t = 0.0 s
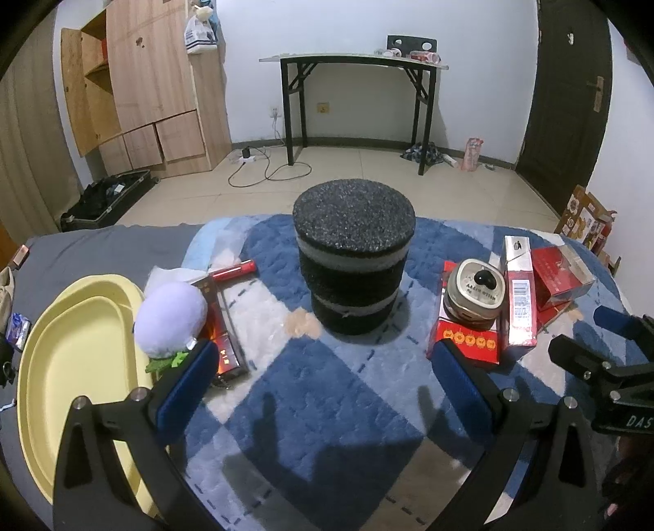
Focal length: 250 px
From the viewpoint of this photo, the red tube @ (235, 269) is 0.228 m away.
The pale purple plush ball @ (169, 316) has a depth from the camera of 0.148 m.
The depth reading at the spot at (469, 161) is 1.508 m.
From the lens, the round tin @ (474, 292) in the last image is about 0.154 m away.
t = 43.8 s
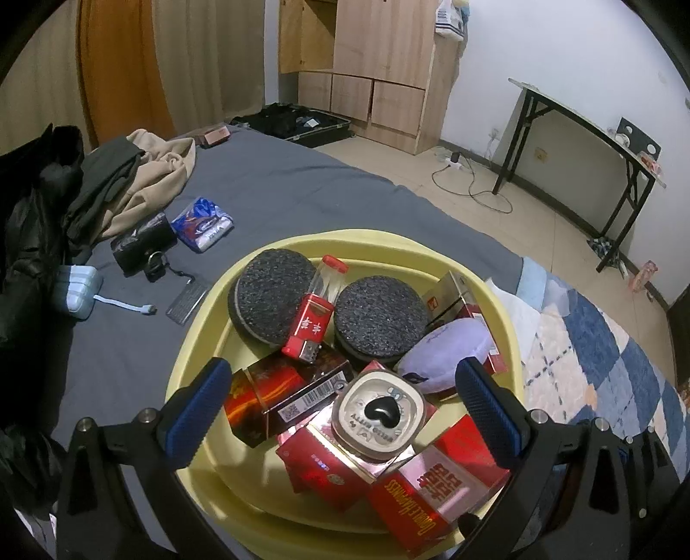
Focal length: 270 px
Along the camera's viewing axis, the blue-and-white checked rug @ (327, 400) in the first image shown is 0.162 m out.
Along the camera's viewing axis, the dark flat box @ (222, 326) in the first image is 0.177 m out.
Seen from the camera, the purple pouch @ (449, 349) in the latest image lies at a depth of 0.134 m.
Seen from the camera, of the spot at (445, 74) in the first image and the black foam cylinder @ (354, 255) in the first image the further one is the spot at (445, 74) in the first image.
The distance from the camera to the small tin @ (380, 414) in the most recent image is 0.115 m.
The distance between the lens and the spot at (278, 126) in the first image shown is 1.717 m.
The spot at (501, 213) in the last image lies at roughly 1.233 m from the camera.
